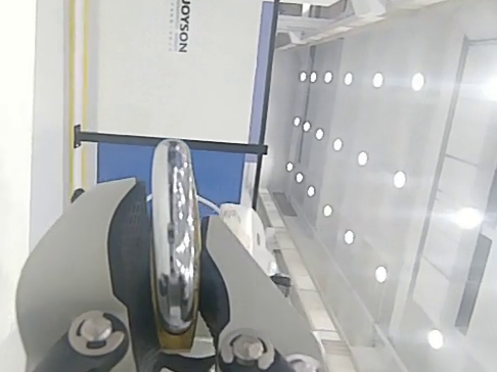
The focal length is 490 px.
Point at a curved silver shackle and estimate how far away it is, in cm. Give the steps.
Pixel: (177, 222)
Opposite edges: (174, 139), (178, 347)
Apparent size = √((178 − 174)² + (347 − 139)²) = 208 px
Real size ≈ 4.9 cm
Distance from the camera = focal length × real size ÷ apparent size = 490 × 4.9 ÷ 208 = 11.5 cm
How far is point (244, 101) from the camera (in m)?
2.915
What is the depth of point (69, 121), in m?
2.995
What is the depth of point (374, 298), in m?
6.232
